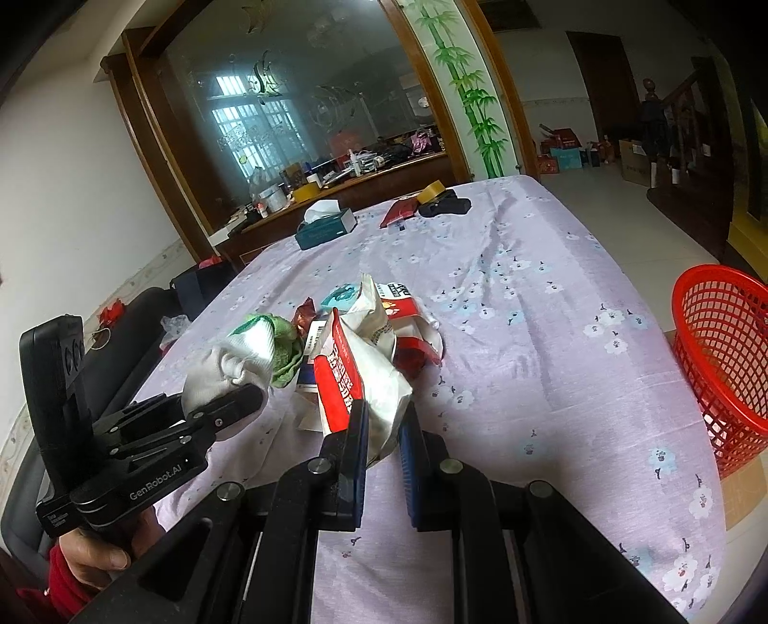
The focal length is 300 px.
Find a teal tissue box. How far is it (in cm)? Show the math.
Location: (310, 234)
Opposite edges: (295, 239), (354, 216)
Span in pixels = sqrt((354 - 295)^2 + (239 - 216)^2) = 63 px
Actual span: about 16.5 cm
Distance from the camera = focal length * actual span / span in pixels = 300 * 16.5 / 63 = 78.6 cm
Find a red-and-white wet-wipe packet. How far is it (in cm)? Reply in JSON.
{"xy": [350, 369], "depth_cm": 14.3}
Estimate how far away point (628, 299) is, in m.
0.21
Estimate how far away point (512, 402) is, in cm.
19.9
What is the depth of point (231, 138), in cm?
111.6
